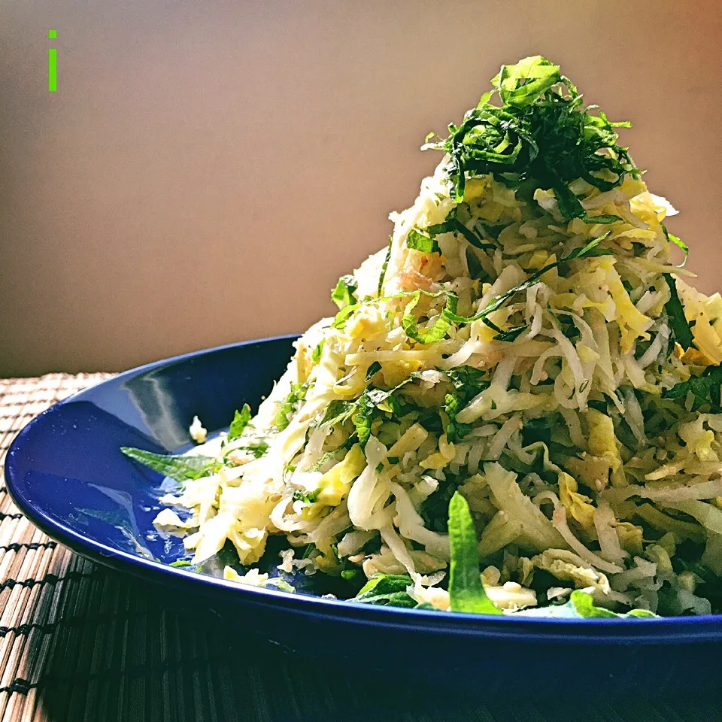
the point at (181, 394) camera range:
17.6 inches
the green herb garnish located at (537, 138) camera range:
12.3 inches
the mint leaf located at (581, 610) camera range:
10.2 inches
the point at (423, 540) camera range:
11.8 inches
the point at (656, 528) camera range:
11.9 inches
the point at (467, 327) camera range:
12.3 inches
